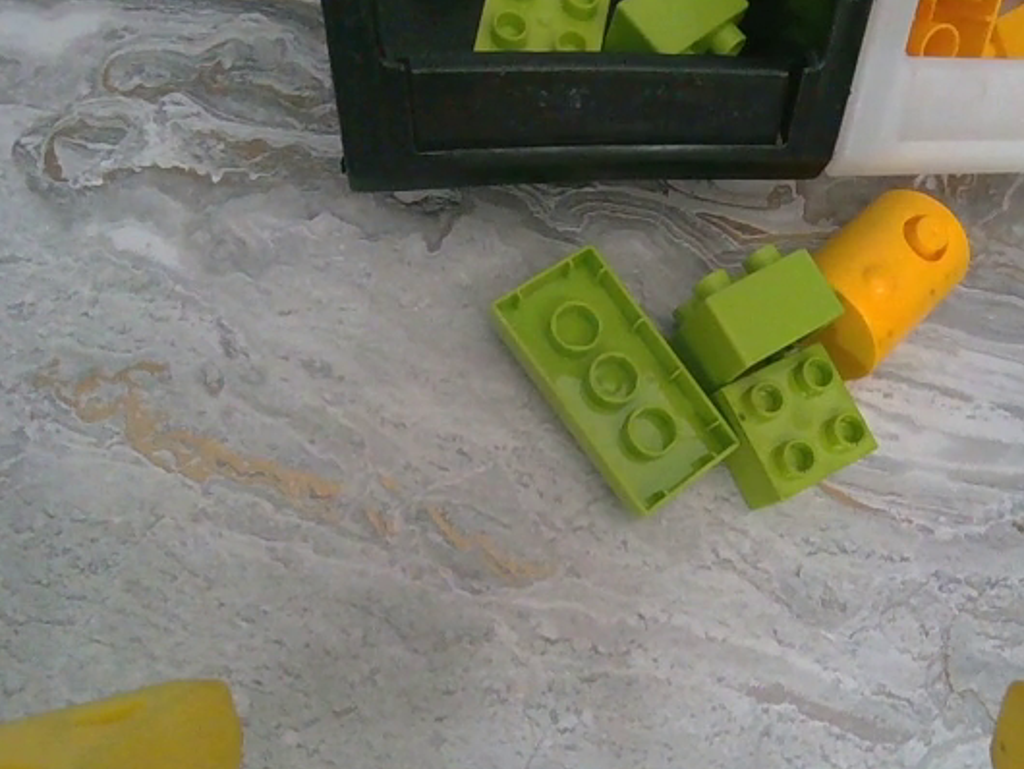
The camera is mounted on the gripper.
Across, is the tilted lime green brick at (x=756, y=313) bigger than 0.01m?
yes
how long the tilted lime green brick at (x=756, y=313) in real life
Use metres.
0.039m
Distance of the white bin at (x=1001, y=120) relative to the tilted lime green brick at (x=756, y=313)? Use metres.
0.094m
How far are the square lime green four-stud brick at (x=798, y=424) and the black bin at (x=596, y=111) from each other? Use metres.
0.089m
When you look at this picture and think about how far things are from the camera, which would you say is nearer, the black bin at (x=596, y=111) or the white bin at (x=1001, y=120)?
the black bin
